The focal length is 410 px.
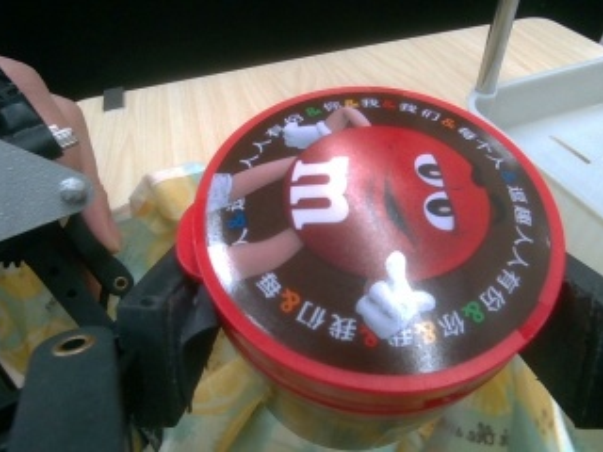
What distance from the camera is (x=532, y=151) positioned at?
11.06 inches

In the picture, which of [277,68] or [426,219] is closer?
[426,219]

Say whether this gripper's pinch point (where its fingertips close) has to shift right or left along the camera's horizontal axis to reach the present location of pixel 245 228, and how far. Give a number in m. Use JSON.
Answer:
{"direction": "left", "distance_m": 0.023}

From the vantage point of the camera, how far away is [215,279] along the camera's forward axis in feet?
0.206

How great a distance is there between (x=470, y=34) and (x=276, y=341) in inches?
20.91

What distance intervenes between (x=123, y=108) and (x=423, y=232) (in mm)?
416

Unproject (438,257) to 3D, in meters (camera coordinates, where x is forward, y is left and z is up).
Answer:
(0.063, -0.021, -0.005)

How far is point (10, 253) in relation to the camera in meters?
0.140

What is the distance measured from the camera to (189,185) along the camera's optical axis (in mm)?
206

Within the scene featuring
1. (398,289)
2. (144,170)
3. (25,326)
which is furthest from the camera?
(144,170)

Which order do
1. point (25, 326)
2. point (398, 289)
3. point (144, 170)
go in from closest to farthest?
point (398, 289)
point (25, 326)
point (144, 170)

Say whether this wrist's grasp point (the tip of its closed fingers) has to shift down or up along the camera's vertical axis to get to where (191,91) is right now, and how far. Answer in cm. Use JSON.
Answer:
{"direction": "up", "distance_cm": 14.7}

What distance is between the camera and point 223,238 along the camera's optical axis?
0.067 m

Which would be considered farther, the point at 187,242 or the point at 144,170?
the point at 144,170

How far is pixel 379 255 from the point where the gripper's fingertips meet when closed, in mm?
48

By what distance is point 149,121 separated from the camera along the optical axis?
1.295ft

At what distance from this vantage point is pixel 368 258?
0.207ft

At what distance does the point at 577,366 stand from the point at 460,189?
0.121 ft

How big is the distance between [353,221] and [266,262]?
1.6 cm

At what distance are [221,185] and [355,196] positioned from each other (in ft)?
0.076

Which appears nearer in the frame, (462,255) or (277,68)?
(462,255)

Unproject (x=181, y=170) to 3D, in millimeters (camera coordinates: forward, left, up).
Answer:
(209, 60, 28)

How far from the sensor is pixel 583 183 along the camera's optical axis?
0.256m

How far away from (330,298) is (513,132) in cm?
29.1

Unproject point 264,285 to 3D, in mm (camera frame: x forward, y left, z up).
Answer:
(62, 5, -9)

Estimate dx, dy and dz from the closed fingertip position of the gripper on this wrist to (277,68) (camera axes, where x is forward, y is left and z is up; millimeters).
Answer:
(343, 40, 181)

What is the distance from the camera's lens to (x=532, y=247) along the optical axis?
64mm
